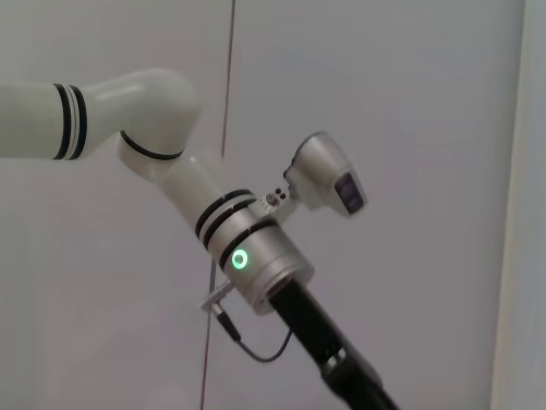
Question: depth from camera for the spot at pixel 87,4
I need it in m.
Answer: Maybe 0.715 m.

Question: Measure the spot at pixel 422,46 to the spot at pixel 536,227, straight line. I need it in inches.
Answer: About 10.0 in.

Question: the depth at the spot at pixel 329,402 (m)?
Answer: Close to 0.780 m.

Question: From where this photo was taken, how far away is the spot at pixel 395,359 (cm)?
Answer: 79.5 cm, roughly.

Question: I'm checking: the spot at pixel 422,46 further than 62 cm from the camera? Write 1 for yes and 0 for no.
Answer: 1

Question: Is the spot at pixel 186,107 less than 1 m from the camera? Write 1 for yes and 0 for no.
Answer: 1

